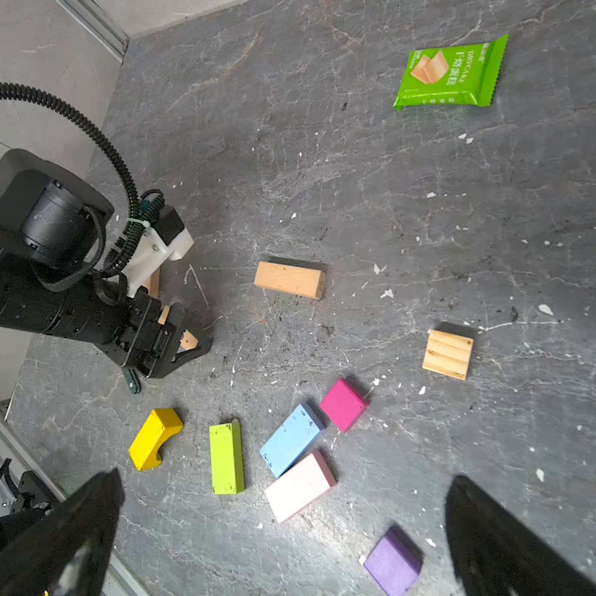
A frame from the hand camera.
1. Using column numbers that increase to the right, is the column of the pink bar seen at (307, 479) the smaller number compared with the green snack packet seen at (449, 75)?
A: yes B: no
A
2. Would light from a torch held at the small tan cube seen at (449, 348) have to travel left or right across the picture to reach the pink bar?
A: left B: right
A
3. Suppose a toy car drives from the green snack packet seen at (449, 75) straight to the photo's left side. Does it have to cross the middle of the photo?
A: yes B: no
A
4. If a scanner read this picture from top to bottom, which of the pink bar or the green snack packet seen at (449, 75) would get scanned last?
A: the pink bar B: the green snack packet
A
